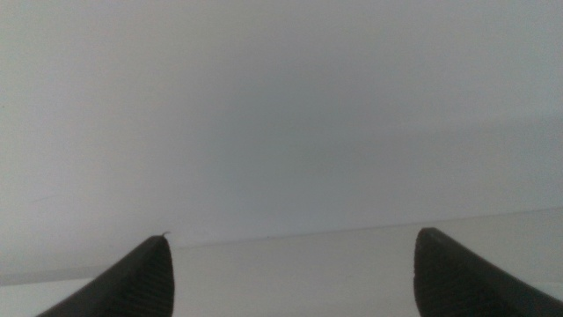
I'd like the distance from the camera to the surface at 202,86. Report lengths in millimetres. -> The surface at 202,86 sits about 607 mm away.
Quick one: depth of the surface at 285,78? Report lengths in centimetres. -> The surface at 285,78 sits about 60.4 cm away.
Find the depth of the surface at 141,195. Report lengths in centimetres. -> I'd say 66.7 cm.
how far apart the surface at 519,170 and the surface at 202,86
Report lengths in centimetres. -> My estimate is 53.4 cm.
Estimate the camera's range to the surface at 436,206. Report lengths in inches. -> It's 27.2 in away.
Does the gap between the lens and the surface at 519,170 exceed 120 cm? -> no
